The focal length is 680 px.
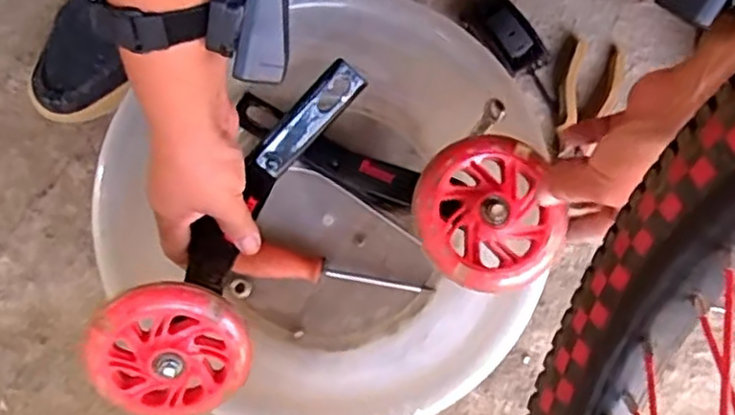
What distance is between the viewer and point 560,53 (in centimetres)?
65.7

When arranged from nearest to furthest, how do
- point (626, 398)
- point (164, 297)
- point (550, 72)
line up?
point (626, 398) < point (164, 297) < point (550, 72)

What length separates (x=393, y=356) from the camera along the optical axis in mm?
578

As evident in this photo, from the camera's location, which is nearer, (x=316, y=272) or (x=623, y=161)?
(x=623, y=161)

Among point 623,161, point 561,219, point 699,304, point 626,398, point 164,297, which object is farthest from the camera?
point 561,219

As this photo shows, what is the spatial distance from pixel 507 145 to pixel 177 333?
26.1 cm

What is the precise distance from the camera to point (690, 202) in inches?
10.87

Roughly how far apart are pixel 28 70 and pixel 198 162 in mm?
310

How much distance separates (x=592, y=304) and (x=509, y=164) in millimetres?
166

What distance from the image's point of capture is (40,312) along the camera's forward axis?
614 mm

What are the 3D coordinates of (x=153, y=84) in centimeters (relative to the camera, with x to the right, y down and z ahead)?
(-12.8, -7.3, 40.3)

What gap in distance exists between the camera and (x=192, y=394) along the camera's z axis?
47.2 centimetres

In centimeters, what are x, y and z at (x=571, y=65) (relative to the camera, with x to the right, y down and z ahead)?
(19.2, -13.3, 64.5)

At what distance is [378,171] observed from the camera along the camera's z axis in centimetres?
58.3

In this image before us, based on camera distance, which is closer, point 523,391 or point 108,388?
point 108,388

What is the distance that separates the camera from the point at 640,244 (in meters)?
0.31

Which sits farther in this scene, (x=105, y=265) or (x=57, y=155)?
(x=57, y=155)

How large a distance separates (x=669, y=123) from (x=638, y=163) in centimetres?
2.6

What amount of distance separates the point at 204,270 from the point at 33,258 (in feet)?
0.74

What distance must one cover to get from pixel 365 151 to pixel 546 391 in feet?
1.04

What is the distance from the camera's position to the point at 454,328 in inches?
22.05

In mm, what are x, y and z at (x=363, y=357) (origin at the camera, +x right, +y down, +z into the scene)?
(-4, 131, 590)

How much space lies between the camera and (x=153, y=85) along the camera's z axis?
404 mm
